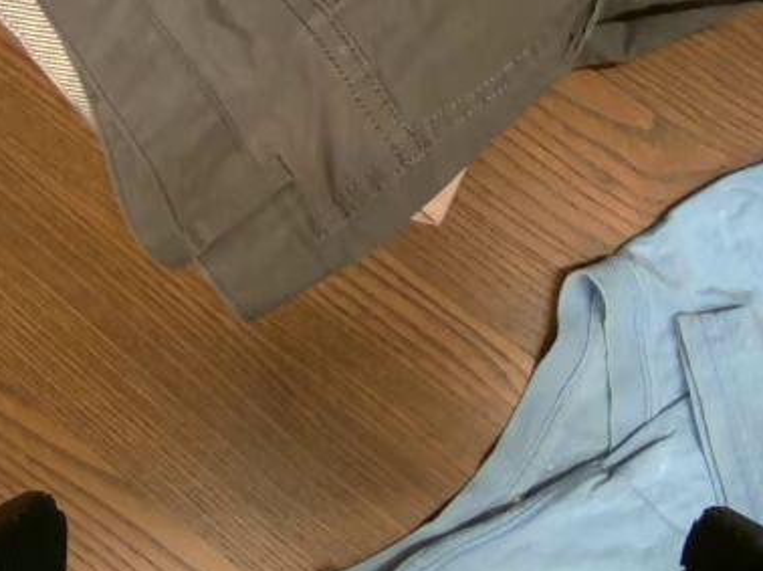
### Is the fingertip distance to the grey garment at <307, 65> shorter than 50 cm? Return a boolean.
True

